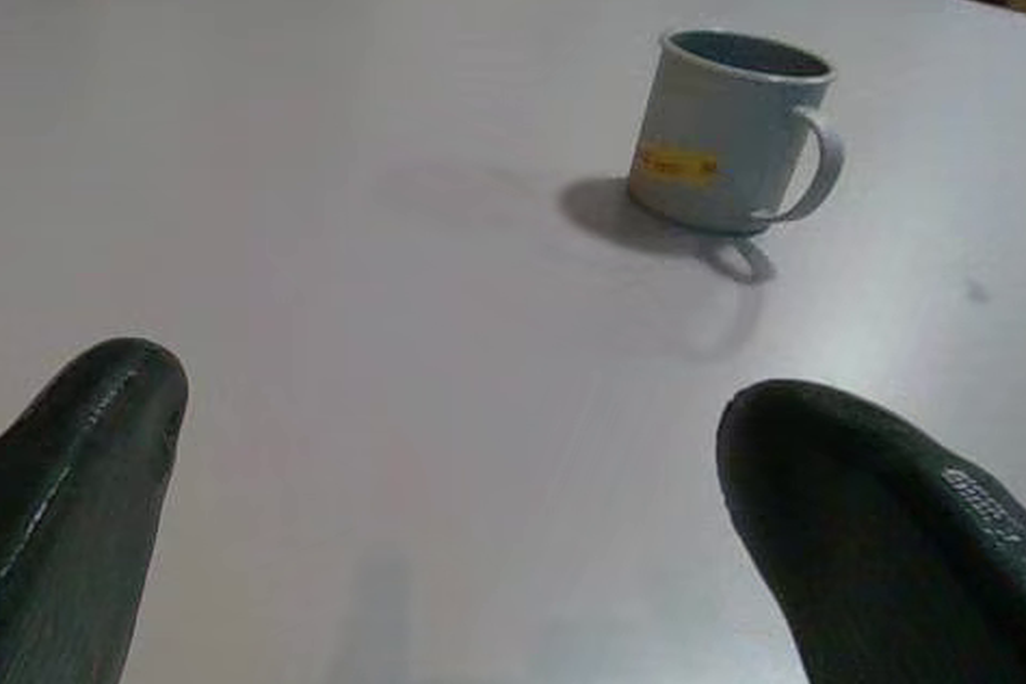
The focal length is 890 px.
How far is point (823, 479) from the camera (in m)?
0.085
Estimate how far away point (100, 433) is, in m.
0.079
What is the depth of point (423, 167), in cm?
46.6
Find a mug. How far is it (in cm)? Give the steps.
Location: (730, 133)
Opposite edges: (645, 112), (840, 161)
Apparent size = √((840 − 645)² + (161 − 112)²) = 201 px
Physical size ≈ 9.4 cm
Distance from the camera = focal length × physical size ÷ apparent size = 890 × 9.4 ÷ 201 = 41.6 cm
